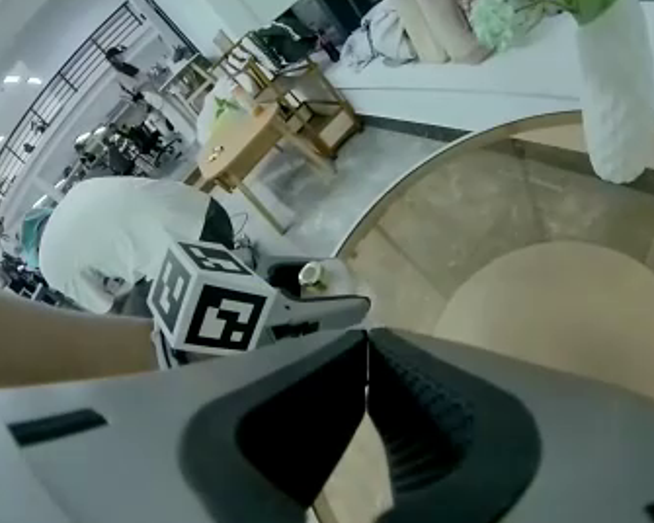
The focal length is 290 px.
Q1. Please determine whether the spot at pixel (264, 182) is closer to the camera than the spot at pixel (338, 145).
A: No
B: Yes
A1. A: No

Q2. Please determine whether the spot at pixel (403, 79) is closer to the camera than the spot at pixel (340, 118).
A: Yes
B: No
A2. A: Yes

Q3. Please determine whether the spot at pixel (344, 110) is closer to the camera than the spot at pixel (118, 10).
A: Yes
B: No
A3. A: Yes

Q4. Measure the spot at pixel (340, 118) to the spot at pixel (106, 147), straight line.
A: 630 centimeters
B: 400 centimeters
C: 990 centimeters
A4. B: 400 centimeters

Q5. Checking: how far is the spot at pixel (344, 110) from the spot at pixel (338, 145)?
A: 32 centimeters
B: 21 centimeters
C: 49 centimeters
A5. B: 21 centimeters

